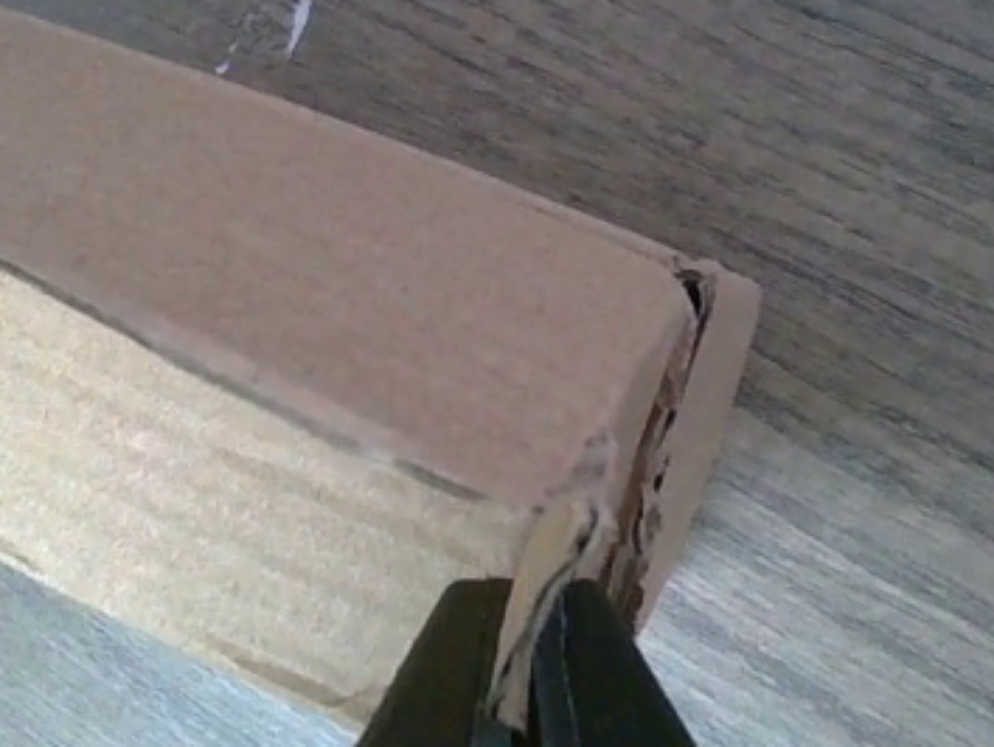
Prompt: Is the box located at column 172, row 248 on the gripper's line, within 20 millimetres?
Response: nope

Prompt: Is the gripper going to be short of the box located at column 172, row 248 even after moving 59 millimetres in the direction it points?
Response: nope

